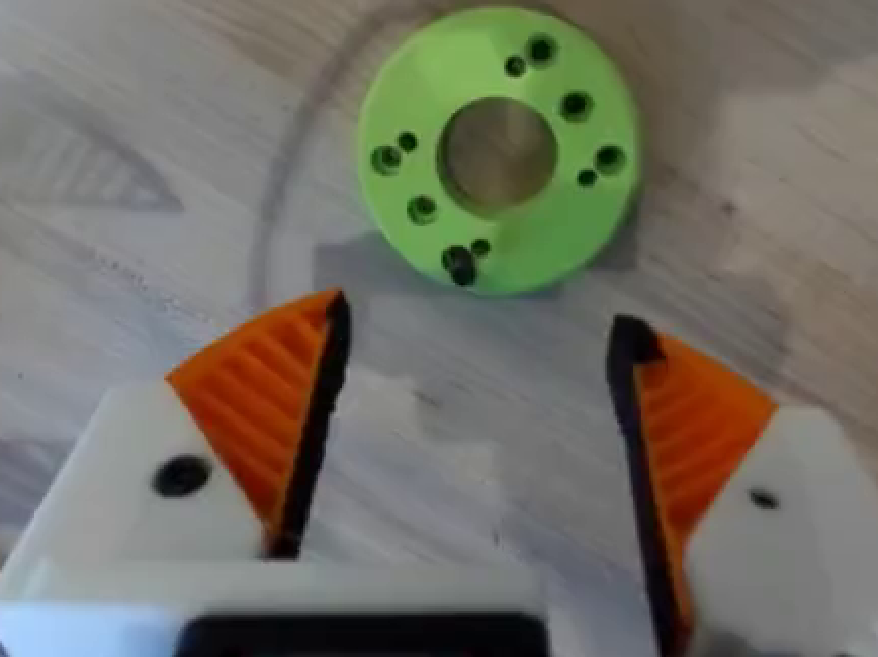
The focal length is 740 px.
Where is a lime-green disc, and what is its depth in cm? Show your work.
Pixel: (506, 53)
Endpoints: (498, 9), (498, 294)
Size in pixels = 294 - 9 = 285 px
True size ≈ 8.6 cm
Depth = focal length · true size / size in pixels = 740 · 8.6 / 285 = 22.3 cm
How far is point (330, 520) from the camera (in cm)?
29.7
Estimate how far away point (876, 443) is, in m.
0.268
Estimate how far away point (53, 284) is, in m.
0.273
